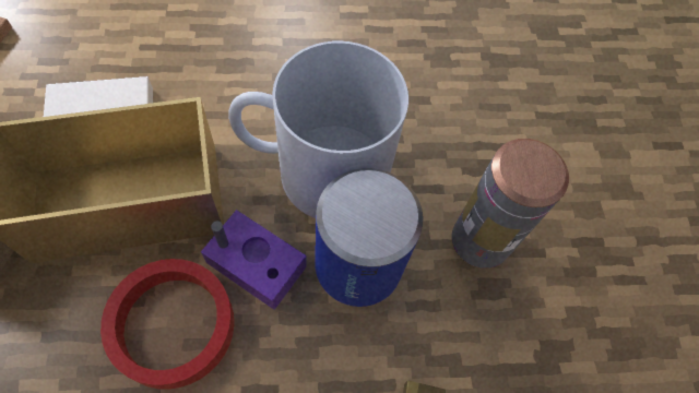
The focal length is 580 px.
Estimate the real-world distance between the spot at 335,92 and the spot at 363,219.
Roughly 15.2 cm.

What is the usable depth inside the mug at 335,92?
Roughly 11.6 cm.

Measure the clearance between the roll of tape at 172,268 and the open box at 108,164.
Roughly 2.5 cm.

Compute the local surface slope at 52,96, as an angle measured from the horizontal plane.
Roughly 0°.

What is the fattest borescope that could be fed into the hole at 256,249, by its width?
Roughly 2.3 cm.

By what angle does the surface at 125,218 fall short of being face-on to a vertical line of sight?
Roughly 90°.

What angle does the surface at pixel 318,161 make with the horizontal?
Roughly 90°.

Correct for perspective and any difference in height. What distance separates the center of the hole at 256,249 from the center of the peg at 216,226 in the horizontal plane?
Roughly 2.7 cm.

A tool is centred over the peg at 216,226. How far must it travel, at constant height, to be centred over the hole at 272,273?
Roughly 4.7 cm.

